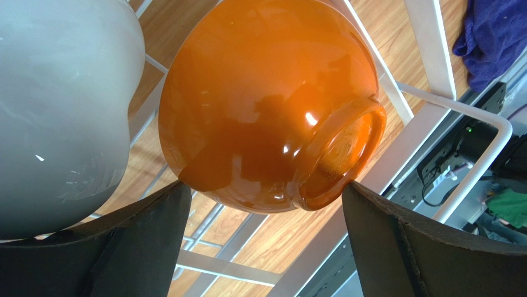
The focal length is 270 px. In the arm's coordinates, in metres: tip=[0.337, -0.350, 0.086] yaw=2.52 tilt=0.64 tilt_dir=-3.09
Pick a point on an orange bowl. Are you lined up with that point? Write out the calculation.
Orange bowl: pixel (273, 114)
Where the gripper would land, going straight down: (216, 134)
Gap right in the image ~ -0.015 m (measured in the arm's xy plane; from this camera angle, the point appears right of the landing spot)
Gap up in the image ~ 0.053 m
Image right, in the arm's axes = (cos(yaw), sin(yaw)) = (cos(2.52), sin(2.52)) = (-0.813, 0.582)
Image up, in the arm's axes = (-sin(yaw), cos(yaw)) = (-0.582, -0.813)
Move = gap right * image right + gap up * image up = -0.015 * (-0.813, 0.582) + 0.053 * (-0.582, -0.813) = (-0.019, -0.052) m
Goal = tip + move = (0.337, -0.350) + (-0.019, -0.052) = (0.318, -0.402) m
Distance to move = sqrt((-0.019)**2 + (-0.052)**2) = 0.055 m
Lined up (within 0.02 m)? 0.055 >= 0.02, so no
